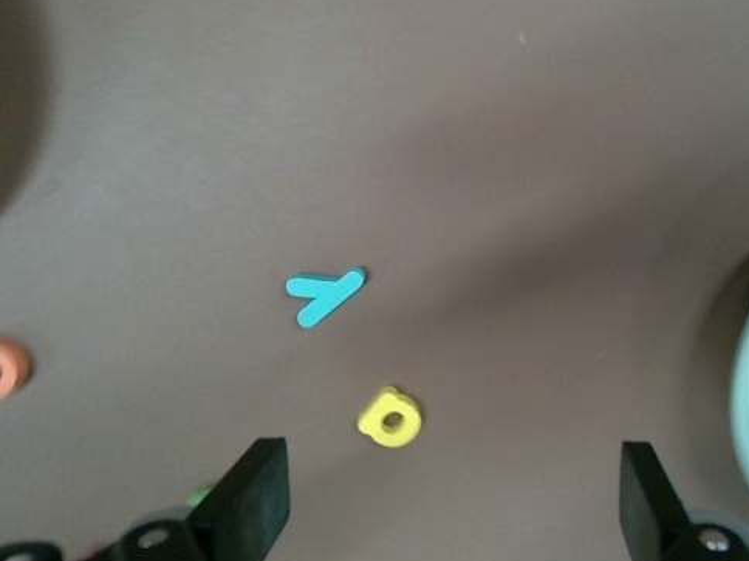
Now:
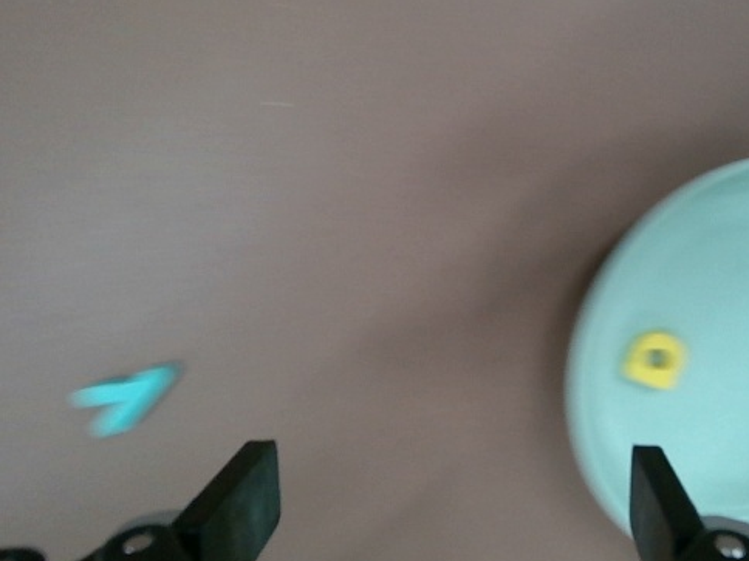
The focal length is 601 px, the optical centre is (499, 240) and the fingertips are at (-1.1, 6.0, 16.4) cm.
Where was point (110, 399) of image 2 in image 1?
[311, 293]
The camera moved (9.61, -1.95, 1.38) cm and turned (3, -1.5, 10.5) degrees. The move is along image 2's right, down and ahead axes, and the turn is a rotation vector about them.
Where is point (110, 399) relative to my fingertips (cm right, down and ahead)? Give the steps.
Match in image 1: (311, 293)
Lens distortion: small
Corrected for the turn = (311, 293) rotated by (-3, 1.5, -10.5) degrees = (342, 356)
Shift in x = 342 - 110 = 232 px
Pixels from centre = 342 - 499 = -157 px
Depth = (focal length · move right - pixels from centre · move ahead) / shift = (601 · 9.61 - (-157) · 1.38) / 232 = (5775.61 - (-216.66)) / 232 = 5992.27 / 232 = 25.8 cm
Right of the camera ≈ -16.9 cm
Down from the camera ≈ 7.0 cm
Offset = (right, down, depth) - fingertips = (-16.9, 7.0, 25.8) - (-1.1, 6.0, 16.4) = (-15.8, 1.0, 9.4) cm
Is that point where the fingertips would close? no
